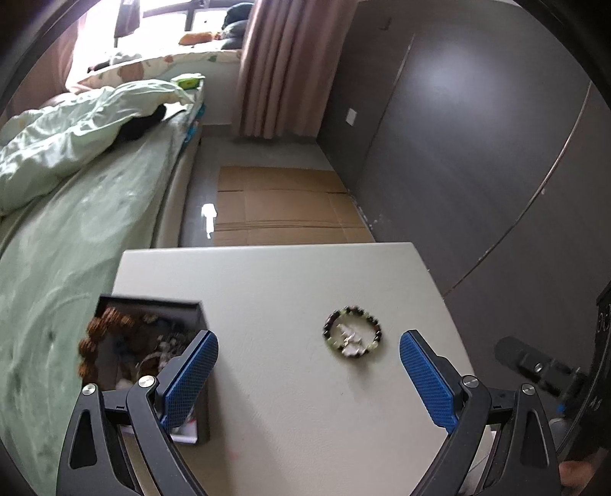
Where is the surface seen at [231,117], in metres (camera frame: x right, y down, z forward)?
(-0.507, -0.987, 1.283)

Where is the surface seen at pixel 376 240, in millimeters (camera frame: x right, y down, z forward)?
(307, -109, 1013)

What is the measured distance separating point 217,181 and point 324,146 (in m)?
0.772

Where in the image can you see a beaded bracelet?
(352,336)

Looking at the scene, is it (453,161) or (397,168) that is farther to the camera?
(397,168)

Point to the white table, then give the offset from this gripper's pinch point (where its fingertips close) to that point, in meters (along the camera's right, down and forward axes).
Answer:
(290, 282), offset (-0.019, -0.014, 0.142)

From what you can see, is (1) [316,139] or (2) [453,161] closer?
(2) [453,161]

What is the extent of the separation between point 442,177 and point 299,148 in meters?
1.090

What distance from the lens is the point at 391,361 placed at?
237 mm

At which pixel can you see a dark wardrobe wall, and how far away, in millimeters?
[477, 153], 477 millimeters

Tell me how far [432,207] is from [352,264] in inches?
21.66

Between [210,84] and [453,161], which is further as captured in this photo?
[210,84]

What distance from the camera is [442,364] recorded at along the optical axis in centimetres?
7.7

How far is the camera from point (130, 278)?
0.726 ft

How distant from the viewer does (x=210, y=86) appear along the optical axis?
1058 mm

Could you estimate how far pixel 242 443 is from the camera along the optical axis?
157 mm

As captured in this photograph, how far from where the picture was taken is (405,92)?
2.237 ft

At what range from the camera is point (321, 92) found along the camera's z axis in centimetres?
119.9

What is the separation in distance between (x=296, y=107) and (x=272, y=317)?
147.3 centimetres

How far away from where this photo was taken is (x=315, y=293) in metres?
0.272

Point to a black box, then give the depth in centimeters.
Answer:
(149,343), 16.5 centimeters
